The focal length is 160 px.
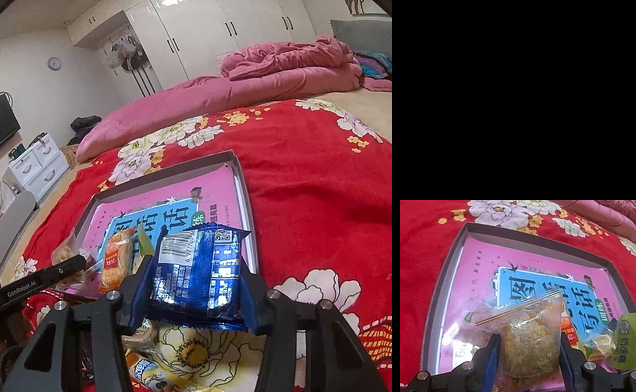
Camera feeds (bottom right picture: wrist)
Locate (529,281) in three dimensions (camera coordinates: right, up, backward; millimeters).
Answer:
(17, 20, -222)

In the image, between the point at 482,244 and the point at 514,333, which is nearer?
the point at 514,333

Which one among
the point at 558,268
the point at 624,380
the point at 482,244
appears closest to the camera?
the point at 624,380

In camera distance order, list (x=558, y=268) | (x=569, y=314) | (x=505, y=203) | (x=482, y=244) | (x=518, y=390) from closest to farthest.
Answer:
(x=518, y=390)
(x=569, y=314)
(x=482, y=244)
(x=558, y=268)
(x=505, y=203)

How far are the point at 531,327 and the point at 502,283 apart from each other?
116mm

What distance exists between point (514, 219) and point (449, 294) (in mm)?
226

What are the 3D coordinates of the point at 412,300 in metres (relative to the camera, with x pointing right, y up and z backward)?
(-0.120, -0.005, -0.148)

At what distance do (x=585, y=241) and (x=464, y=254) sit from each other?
28.1 cm

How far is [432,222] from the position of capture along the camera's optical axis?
0.232 metres

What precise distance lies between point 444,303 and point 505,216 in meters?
0.241

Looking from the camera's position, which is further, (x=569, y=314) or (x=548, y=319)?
(x=569, y=314)

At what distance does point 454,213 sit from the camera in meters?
0.264

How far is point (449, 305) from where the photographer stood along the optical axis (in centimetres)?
16.2

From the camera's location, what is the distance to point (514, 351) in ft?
0.310

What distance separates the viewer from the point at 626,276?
0.322 m

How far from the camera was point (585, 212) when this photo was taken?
1.842 ft

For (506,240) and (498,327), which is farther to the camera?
(506,240)

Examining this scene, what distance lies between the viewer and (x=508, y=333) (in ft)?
0.320

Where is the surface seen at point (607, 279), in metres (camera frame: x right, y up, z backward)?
(0.184, 0.034, -0.286)

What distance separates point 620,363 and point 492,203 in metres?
0.398

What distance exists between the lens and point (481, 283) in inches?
7.64

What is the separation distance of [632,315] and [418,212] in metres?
0.393

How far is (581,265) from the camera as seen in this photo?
29.0 centimetres
